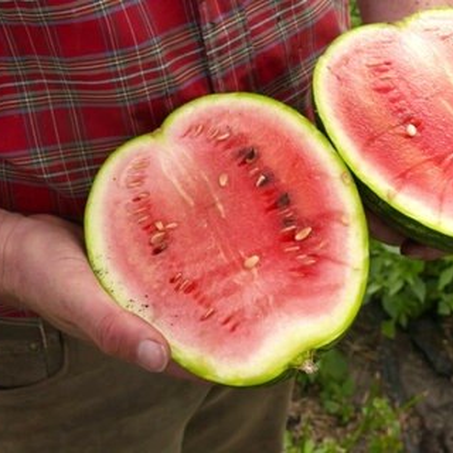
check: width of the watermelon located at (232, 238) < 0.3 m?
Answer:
Yes
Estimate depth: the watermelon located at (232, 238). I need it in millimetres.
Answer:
938 mm
